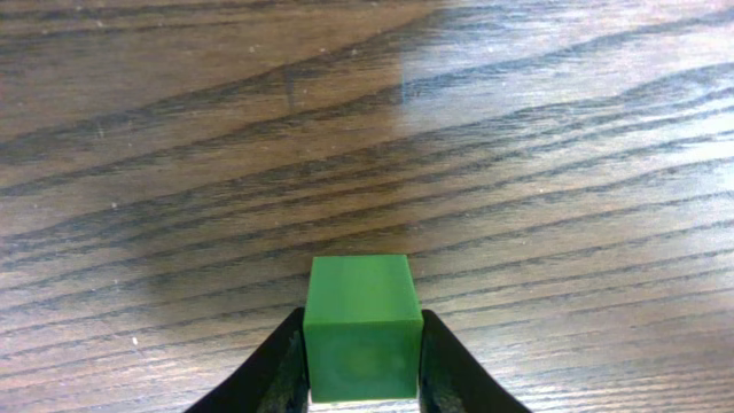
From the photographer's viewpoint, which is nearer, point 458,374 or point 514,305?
point 458,374

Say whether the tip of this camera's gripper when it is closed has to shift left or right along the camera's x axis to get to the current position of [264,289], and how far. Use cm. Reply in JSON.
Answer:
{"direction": "left", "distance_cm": 2.9}

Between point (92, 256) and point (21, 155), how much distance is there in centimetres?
2.9

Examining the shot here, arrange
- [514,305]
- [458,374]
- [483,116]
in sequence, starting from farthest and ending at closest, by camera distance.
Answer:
[514,305] → [483,116] → [458,374]

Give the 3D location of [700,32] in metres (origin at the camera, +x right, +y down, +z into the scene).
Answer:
(0.074, -0.039, 0.083)

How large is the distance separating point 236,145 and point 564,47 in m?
0.08

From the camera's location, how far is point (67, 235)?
9.7 centimetres

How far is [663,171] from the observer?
0.10 meters

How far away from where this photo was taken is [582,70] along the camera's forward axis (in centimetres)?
8.5

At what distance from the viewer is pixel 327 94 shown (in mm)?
85

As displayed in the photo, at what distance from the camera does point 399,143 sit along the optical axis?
9.1 centimetres

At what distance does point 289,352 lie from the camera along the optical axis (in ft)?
0.25

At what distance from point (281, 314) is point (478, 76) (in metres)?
0.08

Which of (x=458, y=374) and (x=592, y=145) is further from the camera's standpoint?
(x=592, y=145)

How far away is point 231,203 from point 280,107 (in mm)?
28

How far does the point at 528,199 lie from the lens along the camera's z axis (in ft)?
0.32

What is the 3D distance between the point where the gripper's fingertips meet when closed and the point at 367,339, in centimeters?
1.7

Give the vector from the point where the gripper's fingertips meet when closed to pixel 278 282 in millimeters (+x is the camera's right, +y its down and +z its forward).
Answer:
(-25, -10, 7)

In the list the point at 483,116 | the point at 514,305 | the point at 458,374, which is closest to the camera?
the point at 458,374

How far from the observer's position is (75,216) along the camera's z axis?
0.312 ft

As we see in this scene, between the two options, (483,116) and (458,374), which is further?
(483,116)

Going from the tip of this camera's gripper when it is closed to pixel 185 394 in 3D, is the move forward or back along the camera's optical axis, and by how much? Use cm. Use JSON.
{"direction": "forward", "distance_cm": 2.5}

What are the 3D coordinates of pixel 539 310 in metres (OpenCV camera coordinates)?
(0.054, 0.031, 0.115)

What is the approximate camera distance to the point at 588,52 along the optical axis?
0.08 metres

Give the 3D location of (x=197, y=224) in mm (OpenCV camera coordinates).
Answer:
(-44, 4, 98)

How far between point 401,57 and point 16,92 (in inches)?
3.35

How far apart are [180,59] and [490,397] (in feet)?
0.29
